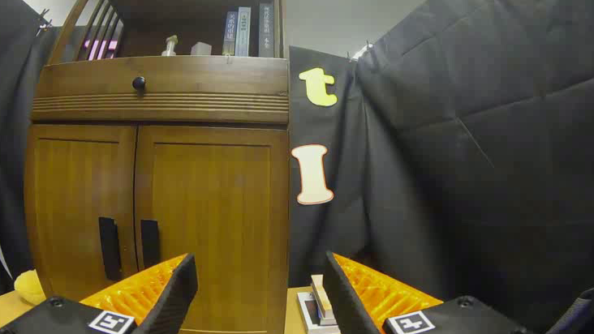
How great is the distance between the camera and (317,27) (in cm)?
151.2

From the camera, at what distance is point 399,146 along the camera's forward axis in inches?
41.61

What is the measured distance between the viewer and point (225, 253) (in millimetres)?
425

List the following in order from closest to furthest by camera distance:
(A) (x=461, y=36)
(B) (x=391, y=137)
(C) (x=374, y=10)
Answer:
(A) (x=461, y=36) → (B) (x=391, y=137) → (C) (x=374, y=10)

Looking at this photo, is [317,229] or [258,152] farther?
[317,229]

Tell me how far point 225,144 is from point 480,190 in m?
0.72

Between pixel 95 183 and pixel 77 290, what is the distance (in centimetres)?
28.2

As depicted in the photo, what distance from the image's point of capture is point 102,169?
0.37 metres

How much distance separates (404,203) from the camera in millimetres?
1002

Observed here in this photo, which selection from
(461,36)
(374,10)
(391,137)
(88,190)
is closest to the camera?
(88,190)

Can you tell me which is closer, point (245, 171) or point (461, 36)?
point (245, 171)

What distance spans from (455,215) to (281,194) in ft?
2.08

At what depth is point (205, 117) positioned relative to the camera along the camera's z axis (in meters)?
0.43

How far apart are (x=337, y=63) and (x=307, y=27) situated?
359 millimetres

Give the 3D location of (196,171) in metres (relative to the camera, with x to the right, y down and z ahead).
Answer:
(-0.169, 0.010, 0.420)

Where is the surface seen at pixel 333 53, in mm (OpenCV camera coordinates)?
(263, -849, 1592)

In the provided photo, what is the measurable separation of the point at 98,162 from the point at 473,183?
948mm

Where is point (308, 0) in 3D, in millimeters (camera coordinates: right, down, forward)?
(112, -1159, 1313)

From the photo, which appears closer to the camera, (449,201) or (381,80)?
(449,201)

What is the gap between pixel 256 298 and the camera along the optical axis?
439mm

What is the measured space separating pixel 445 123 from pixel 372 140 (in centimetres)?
47.0

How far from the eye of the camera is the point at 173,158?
0.41 metres

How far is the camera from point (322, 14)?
142.9 centimetres
